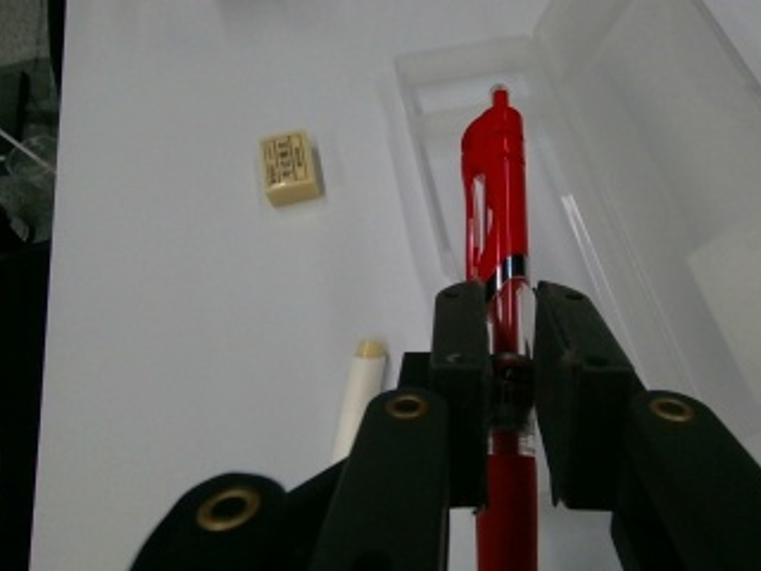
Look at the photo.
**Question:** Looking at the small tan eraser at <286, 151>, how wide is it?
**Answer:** 2.2cm.

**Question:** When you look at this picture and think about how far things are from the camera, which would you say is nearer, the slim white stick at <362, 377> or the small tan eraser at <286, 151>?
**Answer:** The slim white stick.

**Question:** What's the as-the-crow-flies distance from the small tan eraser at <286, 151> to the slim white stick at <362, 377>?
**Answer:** 11.6cm.

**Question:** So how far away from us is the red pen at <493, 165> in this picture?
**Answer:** 10.5cm.

